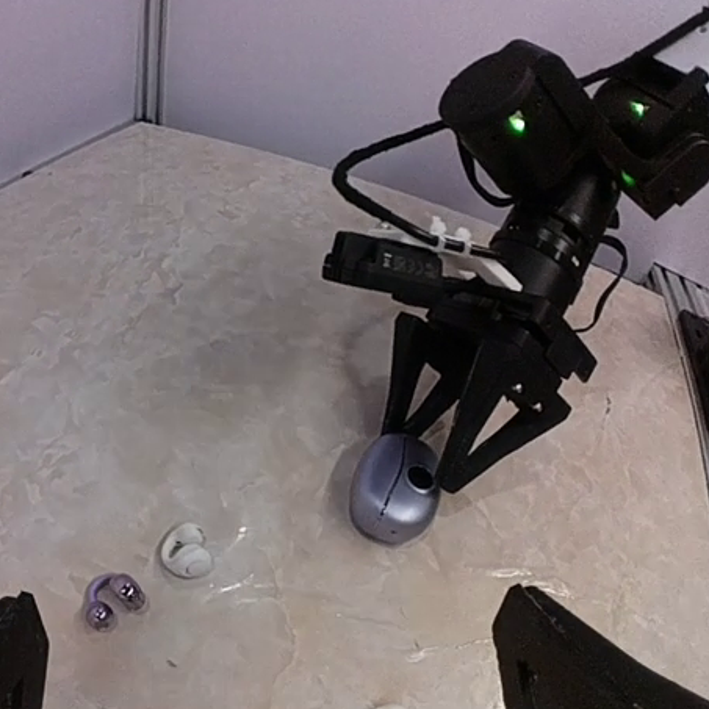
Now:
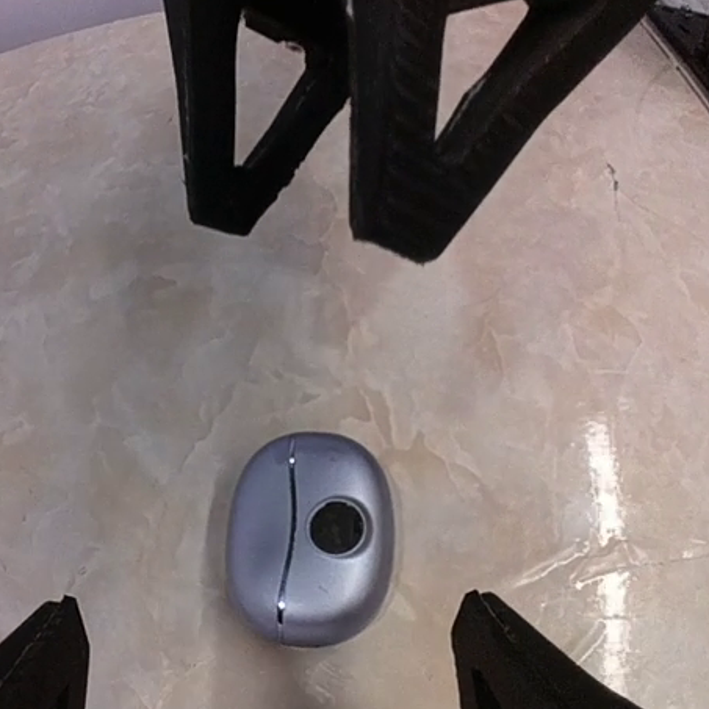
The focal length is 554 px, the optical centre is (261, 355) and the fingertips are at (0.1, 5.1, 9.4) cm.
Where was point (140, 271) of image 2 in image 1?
[322, 343]
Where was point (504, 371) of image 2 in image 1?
[514, 476]
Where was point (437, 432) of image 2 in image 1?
[472, 489]
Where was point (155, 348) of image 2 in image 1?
[325, 388]
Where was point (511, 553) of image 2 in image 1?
[495, 558]
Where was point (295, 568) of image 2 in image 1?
[397, 488]
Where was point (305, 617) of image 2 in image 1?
[393, 517]
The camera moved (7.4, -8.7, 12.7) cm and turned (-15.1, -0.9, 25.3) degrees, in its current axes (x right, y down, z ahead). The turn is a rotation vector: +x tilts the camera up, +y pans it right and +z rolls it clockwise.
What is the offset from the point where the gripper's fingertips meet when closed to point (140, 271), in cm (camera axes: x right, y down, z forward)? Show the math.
In image 1: (322, 343)
Lens distortion: small
Without the rotation = (322, 343) rotated by (15.1, 0.9, -25.3) degrees = (289, 169)
Disparity in x = 289 − 140 = 149 px
Pixels from centre = 289 − 261 = 28 px
Depth = (focal length × move right − pixels from centre × move ahead) / disparity = (554 × 7.4 − 28 × 12.7) / 149 = (4099.6 − 355.6) / 149 = 3744 / 149 = 25.1 cm
Right of the camera ≈ -5.6 cm
Down from the camera ≈ -3.9 cm
From the fingertips = (right, down, depth) − fingertips = (-5.6, -3.9, 25.1) − (0.1, 5.1, 9.4) = (-5.7, -9.0, 15.7) cm
Between the fingers? no
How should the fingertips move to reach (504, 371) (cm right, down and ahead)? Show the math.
In image 1: (514, 476)
Lens distortion: noticeable, but triangulation still works here
Without the rotation = (514, 476) rotated by (15.1, 0.9, -25.3) degrees = (521, 211)
Disparity in y = 211 − 371 = -160 px
Pixels from centre = 211 − 355 = -144 px
Depth = (focal length × move down − pixels from centre × move ahead) / disparity = (554 × (-8.7) − (-144) × 12.7) / (-160) = (-4819.8 − (-1828.8)) / (-160) = -2991 / (-160) = 18.7 cm
Right of the camera ≈ 8.8 cm
Down from the camera ≈ 0.6 cm
From the fingertips = (right, down, depth) − fingertips = (8.8, 0.6, 18.7) − (0.1, 5.1, 9.4) = (8.7, -4.5, 9.3) cm
Between the fingers? no
